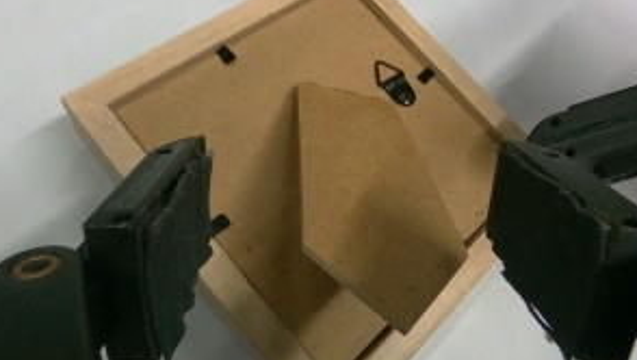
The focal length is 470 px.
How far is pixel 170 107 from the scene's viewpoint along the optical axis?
144 mm

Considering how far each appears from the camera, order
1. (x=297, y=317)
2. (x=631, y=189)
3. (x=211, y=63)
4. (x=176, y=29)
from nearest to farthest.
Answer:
1. (x=297, y=317)
2. (x=211, y=63)
3. (x=176, y=29)
4. (x=631, y=189)

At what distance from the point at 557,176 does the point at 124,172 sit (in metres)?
0.11

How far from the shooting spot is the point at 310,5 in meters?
0.17

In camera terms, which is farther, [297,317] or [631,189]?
[631,189]

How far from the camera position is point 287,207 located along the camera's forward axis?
142 mm

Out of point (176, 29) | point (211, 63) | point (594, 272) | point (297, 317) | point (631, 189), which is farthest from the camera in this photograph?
point (631, 189)

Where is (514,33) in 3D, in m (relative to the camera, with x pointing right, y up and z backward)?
(0.097, 0.073, -0.231)

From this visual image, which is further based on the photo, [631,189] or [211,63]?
[631,189]

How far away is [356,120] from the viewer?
146 millimetres

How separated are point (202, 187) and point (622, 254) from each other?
0.07m

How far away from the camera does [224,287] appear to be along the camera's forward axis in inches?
5.00

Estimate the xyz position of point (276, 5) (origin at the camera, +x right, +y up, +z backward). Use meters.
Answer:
(-0.015, 0.061, -0.162)

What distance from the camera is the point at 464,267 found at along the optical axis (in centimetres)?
14.7

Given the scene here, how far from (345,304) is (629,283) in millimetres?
80

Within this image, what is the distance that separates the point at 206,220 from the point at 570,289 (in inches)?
2.62

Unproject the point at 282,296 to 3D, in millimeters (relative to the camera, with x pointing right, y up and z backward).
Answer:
(-10, -32, -132)

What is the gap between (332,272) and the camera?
0.343 feet

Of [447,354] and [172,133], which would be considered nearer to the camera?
[172,133]

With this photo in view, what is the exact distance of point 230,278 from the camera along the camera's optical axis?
128mm

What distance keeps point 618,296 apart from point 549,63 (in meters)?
0.19

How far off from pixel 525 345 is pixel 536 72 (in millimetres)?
126

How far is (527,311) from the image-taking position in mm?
181
